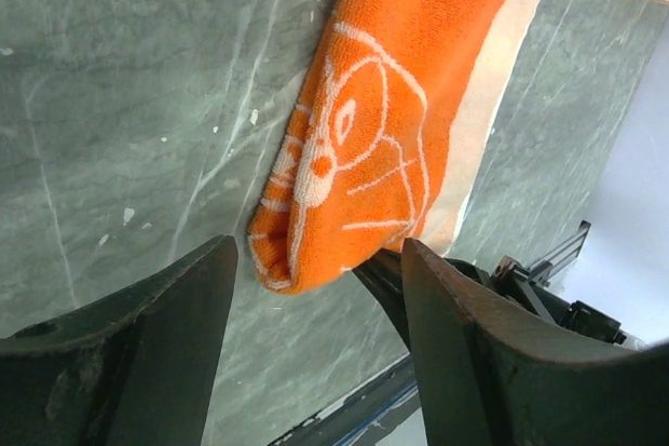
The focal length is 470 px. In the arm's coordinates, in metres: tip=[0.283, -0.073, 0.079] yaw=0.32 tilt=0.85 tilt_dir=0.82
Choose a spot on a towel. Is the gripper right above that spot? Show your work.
Towel: pixel (387, 90)
Spot straight below the gripper: (194, 165)
Error right in the image ≈ 0.093 m
Error up in the image ≈ 0.019 m
Image right, in the arm's axes = (cos(yaw), sin(yaw)) = (cos(0.32), sin(0.32)) = (0.949, 0.315)
Image up, in the arm's axes = (-sin(yaw), cos(yaw)) = (-0.315, 0.949)
Move = error right * image right + error up * image up = 0.093 * (0.949, 0.315) + 0.019 * (-0.315, 0.949) = (0.082, 0.047) m
New position = tip + move = (0.283, -0.073) + (0.082, 0.047) = (0.365, -0.026) m
Distance to move = sqrt(0.082^2 + 0.047^2) = 0.095 m
Lined up (within 0.02 m)? 0.095 >= 0.02, so no
